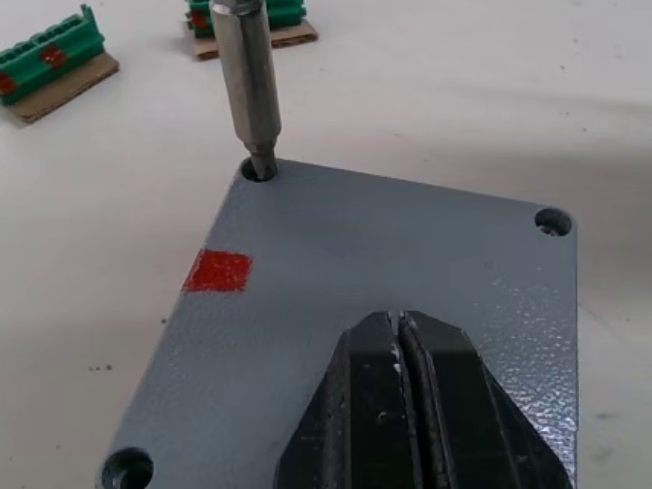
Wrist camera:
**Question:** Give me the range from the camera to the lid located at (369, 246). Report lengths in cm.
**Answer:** about 11.7cm

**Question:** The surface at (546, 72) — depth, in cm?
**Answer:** about 24.9cm

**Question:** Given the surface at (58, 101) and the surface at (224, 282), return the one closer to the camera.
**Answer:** the surface at (224, 282)

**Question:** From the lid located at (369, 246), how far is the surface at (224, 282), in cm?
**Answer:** about 2.9cm

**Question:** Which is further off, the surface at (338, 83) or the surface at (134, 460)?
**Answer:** the surface at (338, 83)

